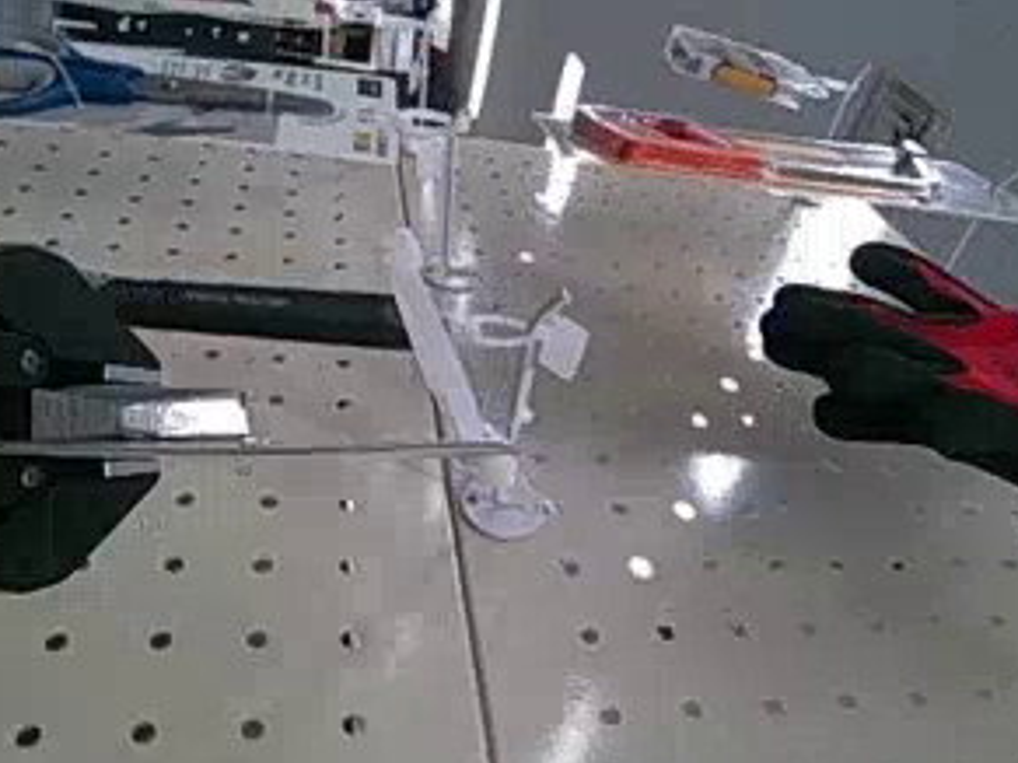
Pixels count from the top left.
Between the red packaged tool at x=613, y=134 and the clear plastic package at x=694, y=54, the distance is 20 centimeters.
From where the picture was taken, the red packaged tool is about 38 centimeters away.
